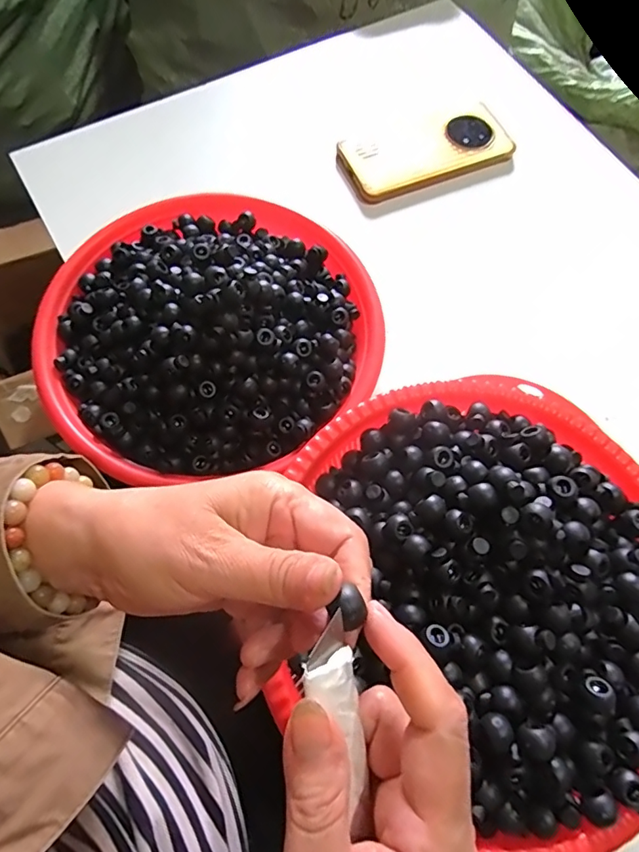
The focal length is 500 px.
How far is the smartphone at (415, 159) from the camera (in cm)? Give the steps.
Edge pixels: (345, 178), (502, 126)
Physical size across the view ≈ 15.7 cm
Size in pixels = √((502 − 345)² + (178 − 126)²) = 165 px
Distance from the camera = focal length × physical size / size in pixels = 500 × 15.7 / 165 = 47.6 cm
